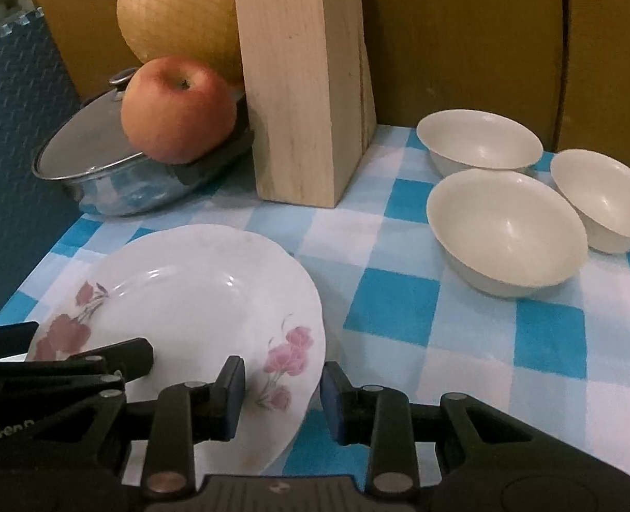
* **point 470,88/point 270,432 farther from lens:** point 470,88
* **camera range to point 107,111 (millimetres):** 382
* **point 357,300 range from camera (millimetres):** 255
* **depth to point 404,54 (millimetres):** 358
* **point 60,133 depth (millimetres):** 375
